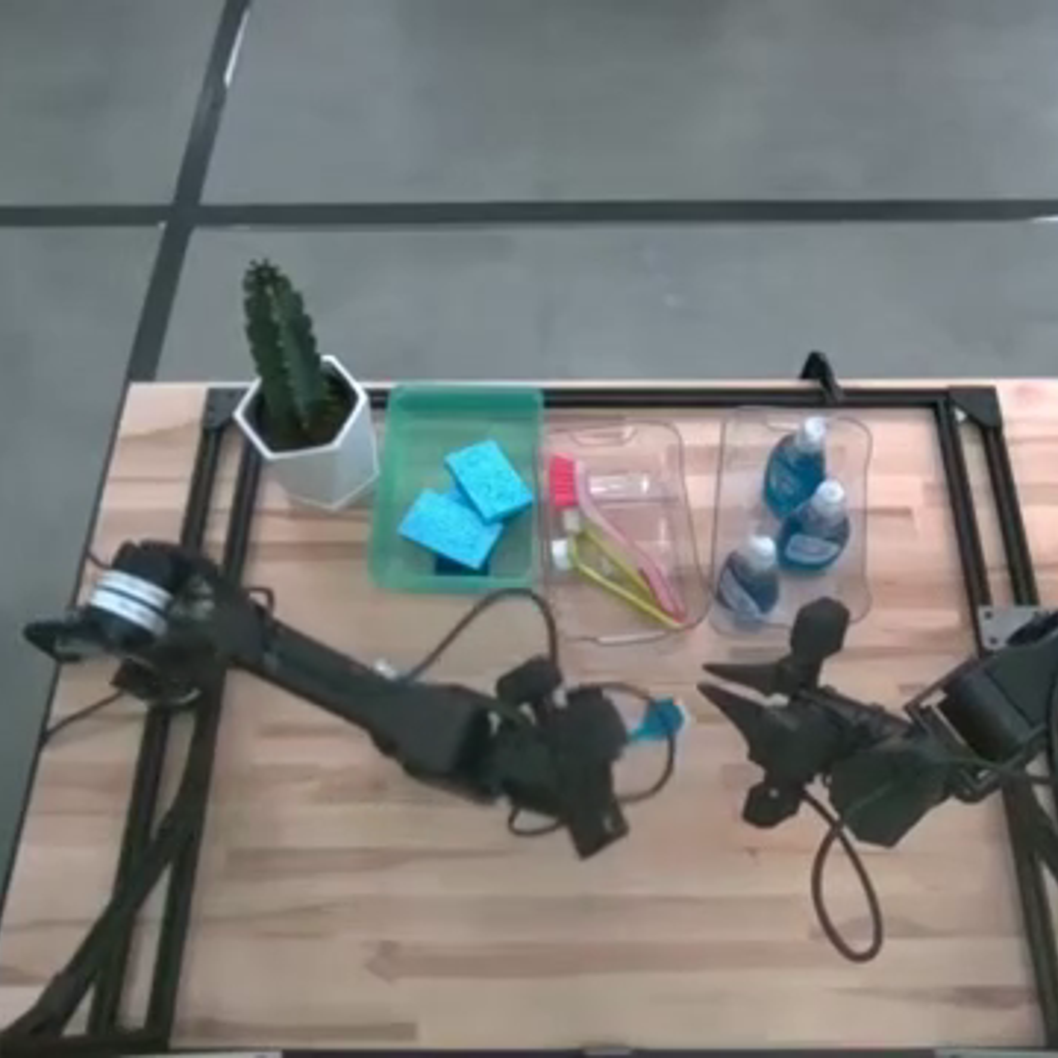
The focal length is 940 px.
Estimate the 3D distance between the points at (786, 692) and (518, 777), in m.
0.222
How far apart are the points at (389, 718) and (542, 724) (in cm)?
16.7
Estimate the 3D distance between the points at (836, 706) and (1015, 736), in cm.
12.9
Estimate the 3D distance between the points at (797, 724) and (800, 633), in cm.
7.6
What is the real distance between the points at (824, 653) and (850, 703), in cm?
4.5
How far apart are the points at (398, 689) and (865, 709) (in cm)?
36.0
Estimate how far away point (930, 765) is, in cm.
60.9
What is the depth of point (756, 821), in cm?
74.8
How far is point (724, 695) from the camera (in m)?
0.793
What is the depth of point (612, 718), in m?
0.815
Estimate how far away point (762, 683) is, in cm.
74.6
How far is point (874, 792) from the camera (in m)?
0.622
